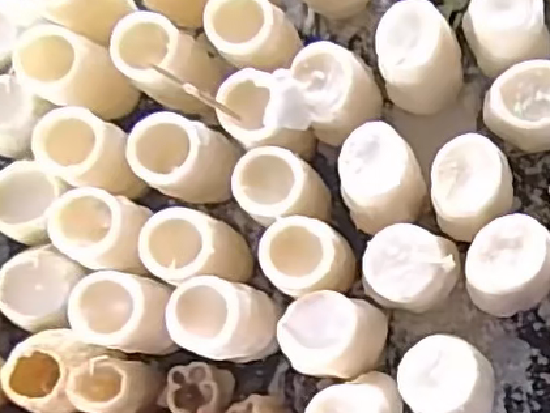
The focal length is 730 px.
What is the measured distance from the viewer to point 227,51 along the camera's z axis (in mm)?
666

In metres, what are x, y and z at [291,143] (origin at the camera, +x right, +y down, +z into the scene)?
(0.020, -0.055, 0.661)

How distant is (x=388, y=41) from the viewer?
616 millimetres

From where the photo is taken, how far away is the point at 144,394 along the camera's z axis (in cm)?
67.0

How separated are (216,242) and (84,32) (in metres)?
0.239

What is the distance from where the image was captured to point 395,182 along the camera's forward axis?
0.592m

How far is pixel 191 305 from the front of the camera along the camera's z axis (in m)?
0.619

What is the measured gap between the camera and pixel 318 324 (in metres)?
0.591

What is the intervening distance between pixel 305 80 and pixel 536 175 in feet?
0.751

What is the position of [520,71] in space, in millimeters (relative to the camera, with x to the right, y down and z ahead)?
(198, -110, 568)

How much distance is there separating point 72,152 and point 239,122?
140 mm

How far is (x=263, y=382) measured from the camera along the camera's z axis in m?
0.699

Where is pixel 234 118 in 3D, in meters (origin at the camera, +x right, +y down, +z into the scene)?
(-0.027, -0.073, 0.644)

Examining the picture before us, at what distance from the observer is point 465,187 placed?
22.64 inches

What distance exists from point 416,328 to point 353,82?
224 millimetres

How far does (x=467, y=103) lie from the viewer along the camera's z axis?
0.689 metres
